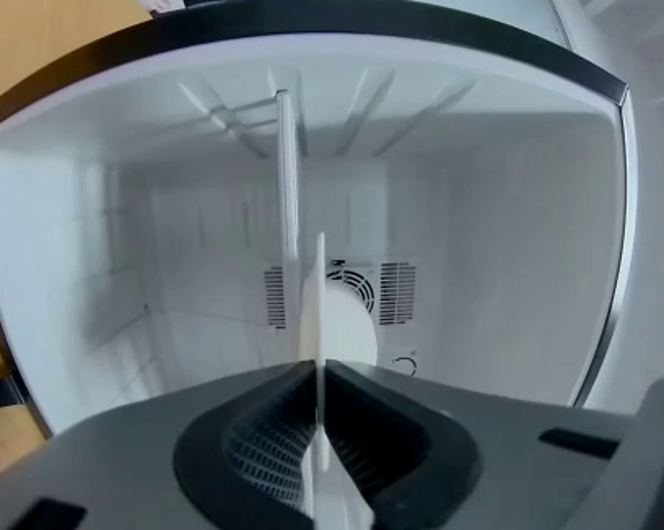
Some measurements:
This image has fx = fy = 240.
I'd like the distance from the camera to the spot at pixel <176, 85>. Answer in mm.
77 millimetres
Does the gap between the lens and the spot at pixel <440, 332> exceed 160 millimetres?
Yes
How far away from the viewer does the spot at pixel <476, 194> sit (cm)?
22.0 centimetres
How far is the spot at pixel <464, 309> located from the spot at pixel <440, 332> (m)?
0.070 metres
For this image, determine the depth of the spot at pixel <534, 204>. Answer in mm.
151 millimetres
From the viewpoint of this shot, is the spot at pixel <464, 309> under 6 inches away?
No
